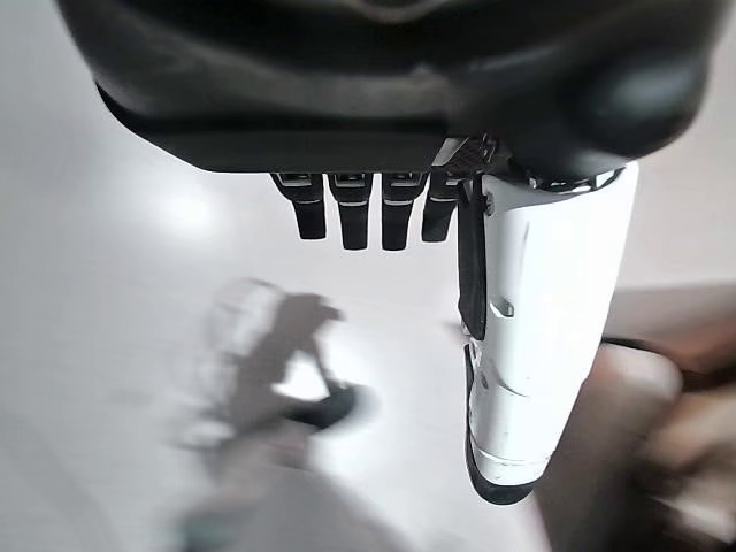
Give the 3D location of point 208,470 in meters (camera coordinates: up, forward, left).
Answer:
(-0.266, 0.495, 0.224)

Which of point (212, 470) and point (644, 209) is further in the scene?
point (644, 209)

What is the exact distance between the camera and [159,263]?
1.837ft

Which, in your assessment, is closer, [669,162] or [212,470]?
[212,470]

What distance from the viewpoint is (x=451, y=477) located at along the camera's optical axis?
1.712 ft

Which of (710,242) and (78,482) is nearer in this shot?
(78,482)

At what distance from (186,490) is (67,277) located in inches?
13.52

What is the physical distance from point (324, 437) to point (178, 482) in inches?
7.63

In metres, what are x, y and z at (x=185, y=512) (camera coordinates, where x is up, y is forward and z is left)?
(-0.311, 0.479, 0.247)

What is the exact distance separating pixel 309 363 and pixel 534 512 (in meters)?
0.377

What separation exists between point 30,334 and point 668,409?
0.948 meters

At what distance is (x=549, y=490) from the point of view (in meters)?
0.531

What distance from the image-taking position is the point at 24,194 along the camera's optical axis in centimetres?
55.6

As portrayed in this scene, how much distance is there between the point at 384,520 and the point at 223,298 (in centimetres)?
38.2

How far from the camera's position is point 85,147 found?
0.587 metres

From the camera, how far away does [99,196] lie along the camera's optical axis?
0.572 metres

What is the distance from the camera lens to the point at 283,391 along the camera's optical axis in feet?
1.749

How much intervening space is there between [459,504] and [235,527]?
297mm

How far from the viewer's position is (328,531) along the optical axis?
1.597 feet

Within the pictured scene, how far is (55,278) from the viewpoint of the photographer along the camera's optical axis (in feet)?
1.756

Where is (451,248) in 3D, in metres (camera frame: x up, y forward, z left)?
(0.036, 0.628, -0.123)
